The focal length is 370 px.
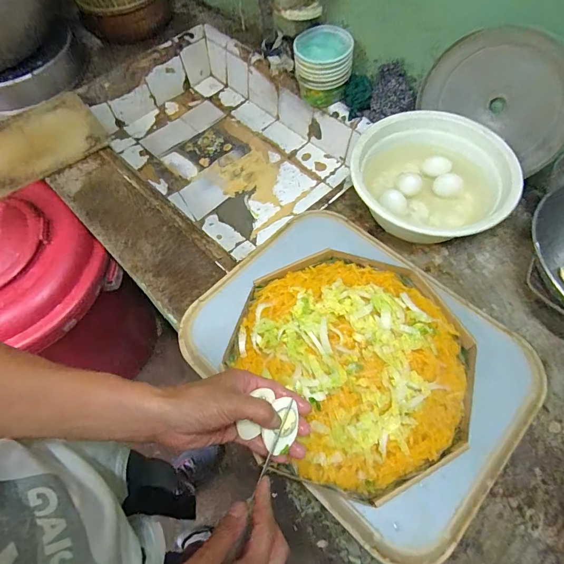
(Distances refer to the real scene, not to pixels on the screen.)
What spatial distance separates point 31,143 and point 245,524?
0.793 meters

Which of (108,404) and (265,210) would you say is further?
(265,210)

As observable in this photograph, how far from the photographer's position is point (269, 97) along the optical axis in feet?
3.005

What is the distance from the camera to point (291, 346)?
18.95 inches

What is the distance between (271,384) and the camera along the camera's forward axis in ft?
1.328

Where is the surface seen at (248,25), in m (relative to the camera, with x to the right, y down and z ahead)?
(-0.086, -0.648, 0.940)

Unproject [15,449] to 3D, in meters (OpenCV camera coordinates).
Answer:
(-0.218, 0.137, 0.304)

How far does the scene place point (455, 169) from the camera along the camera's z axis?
652 mm

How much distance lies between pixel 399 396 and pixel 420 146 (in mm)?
443

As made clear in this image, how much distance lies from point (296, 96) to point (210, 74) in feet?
1.048

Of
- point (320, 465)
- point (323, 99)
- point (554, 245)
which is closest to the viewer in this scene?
point (320, 465)

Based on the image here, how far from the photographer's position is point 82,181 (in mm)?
710

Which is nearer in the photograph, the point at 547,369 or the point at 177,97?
the point at 547,369

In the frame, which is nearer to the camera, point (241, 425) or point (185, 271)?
point (241, 425)

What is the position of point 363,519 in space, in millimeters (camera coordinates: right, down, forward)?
(94, 275, 430)

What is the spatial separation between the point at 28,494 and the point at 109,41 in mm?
1028

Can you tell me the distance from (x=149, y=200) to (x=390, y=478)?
58.9cm

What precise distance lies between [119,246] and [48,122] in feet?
1.182

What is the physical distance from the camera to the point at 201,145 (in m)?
0.899

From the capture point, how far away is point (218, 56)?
37.06 inches

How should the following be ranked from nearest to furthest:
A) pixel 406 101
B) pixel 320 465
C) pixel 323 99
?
pixel 320 465
pixel 406 101
pixel 323 99

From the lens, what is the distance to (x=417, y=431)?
43.5 cm

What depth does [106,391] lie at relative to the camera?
330 millimetres
